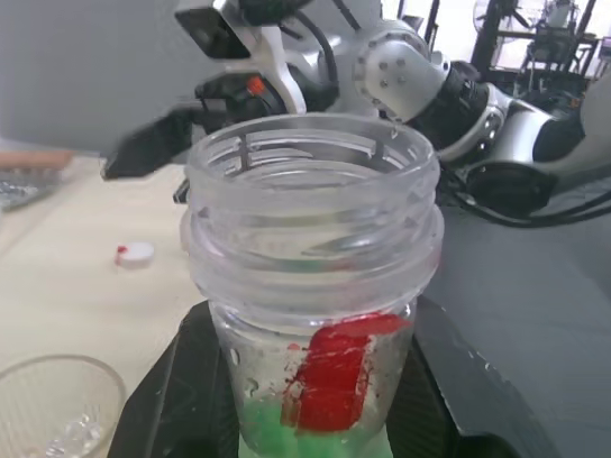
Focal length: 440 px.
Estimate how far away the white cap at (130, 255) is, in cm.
42.8
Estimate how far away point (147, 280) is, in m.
0.413
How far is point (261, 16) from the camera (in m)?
0.229
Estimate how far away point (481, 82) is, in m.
0.317
